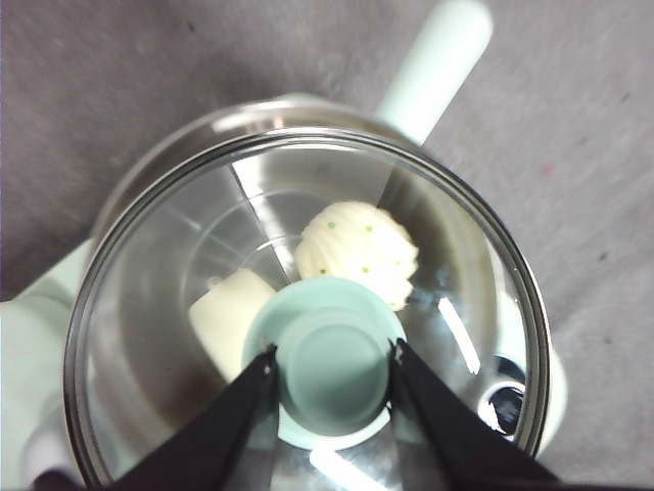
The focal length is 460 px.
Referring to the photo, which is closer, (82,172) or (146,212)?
(146,212)

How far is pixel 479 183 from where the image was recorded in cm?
33.5

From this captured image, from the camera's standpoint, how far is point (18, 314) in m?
0.214

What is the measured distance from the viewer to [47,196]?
299 millimetres

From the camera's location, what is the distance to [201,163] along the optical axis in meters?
0.157

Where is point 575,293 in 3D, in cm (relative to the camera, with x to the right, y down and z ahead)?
(17.5, 3.4, 33.8)

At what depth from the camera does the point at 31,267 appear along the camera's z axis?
11.62 inches

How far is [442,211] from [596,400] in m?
0.250

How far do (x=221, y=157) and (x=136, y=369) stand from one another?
83mm

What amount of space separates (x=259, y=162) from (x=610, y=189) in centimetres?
29.5

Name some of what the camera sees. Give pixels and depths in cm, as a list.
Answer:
- smooth bun (227, 320): 18.7 cm
- ridged bun (357, 251): 17.7 cm

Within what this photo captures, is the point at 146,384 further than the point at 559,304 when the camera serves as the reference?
No

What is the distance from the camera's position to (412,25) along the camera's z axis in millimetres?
338

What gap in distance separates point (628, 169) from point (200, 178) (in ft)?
1.079

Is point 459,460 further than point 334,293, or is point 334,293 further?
point 334,293

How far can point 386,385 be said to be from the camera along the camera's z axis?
0.108m

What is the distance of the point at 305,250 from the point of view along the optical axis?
184 millimetres

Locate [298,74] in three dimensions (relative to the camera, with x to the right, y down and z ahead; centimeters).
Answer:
(-2.5, -12.0, 32.5)
